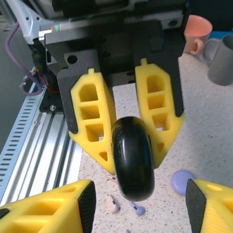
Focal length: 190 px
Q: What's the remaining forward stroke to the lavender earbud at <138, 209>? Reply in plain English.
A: Measured along the approach axis, the fingertips are short of the lavender earbud at <138, 209> by 0.169 meters.
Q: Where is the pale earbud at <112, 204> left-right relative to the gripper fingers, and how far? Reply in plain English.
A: The left-right offset of the pale earbud at <112, 204> with respect to the end effector is 0.050 meters left.
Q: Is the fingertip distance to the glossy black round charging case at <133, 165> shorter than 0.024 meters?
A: Yes.
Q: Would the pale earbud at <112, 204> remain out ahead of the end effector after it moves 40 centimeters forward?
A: No.
